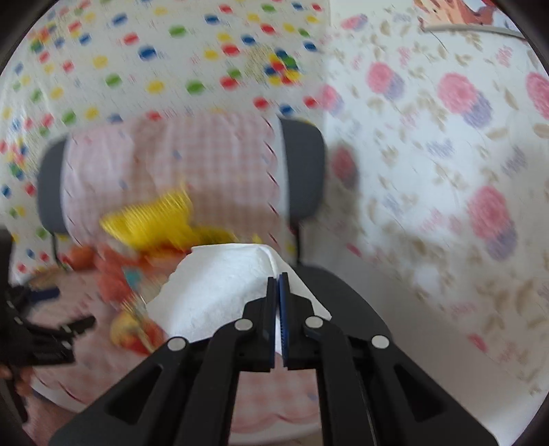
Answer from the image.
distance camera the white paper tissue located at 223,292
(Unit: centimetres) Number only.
14.7
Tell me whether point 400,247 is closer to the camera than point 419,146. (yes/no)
No
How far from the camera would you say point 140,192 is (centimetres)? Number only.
38.2
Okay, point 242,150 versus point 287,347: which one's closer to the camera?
point 287,347
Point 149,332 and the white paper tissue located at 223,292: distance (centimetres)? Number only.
17.2
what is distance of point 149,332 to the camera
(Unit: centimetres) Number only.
22.1
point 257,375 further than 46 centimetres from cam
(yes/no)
No
